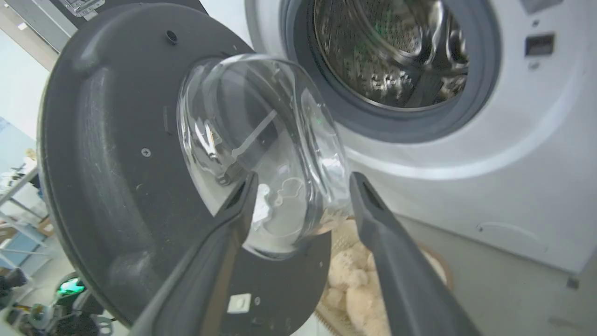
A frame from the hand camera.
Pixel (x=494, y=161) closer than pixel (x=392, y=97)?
yep

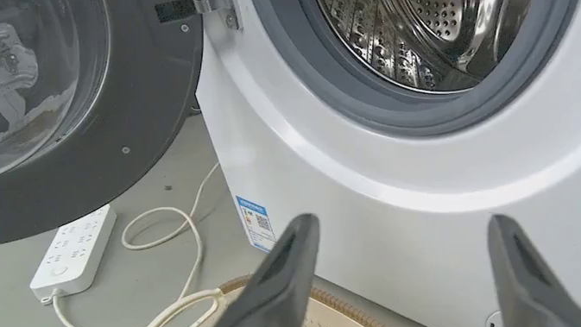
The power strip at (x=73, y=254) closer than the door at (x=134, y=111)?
nope

